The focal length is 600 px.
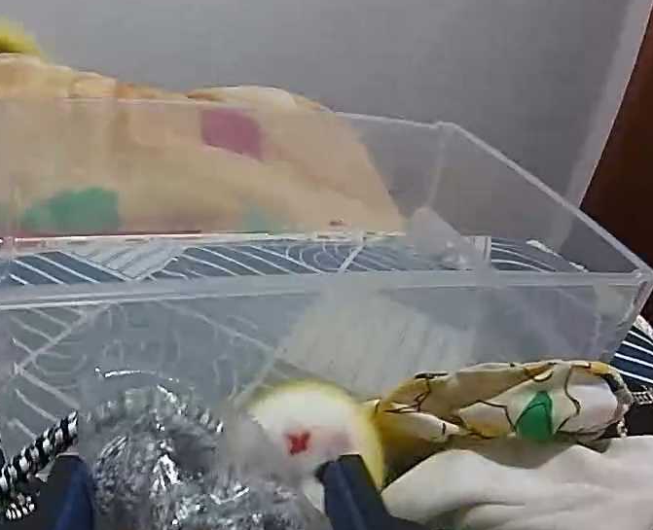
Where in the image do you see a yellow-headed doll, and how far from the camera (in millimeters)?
(309, 438), 151 millimeters

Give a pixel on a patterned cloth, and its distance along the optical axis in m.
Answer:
[504, 399], 0.156 m

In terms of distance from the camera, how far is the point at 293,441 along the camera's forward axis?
0.150m

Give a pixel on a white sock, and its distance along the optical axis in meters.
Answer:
(543, 511), 0.125 meters

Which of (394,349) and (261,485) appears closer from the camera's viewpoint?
(261,485)

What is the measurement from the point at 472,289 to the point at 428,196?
0.186 m

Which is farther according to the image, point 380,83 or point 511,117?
point 511,117

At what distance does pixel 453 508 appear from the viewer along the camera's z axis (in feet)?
0.466

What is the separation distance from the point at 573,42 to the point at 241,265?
2.135 metres

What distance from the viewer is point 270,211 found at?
1.068ft

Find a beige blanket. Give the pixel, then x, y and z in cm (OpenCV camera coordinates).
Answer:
[113,160], at (-10.1, -5.2, 27.4)

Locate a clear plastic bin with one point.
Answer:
(309, 277)

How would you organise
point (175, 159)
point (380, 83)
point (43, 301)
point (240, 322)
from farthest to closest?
point (380, 83) → point (175, 159) → point (240, 322) → point (43, 301)

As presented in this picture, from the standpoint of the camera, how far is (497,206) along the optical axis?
0.314m

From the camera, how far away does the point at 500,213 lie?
31.2 centimetres

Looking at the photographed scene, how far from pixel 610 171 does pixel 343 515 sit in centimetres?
243.4

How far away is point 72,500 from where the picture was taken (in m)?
0.088

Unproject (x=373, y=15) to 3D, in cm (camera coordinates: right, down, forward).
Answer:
(15.8, -72.2, 163.1)

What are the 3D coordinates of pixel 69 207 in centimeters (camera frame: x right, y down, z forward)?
(-12.6, -3.0, 27.6)

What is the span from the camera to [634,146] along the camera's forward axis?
2094 millimetres

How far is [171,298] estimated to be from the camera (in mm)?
140

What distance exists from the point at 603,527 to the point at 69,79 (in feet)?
2.458
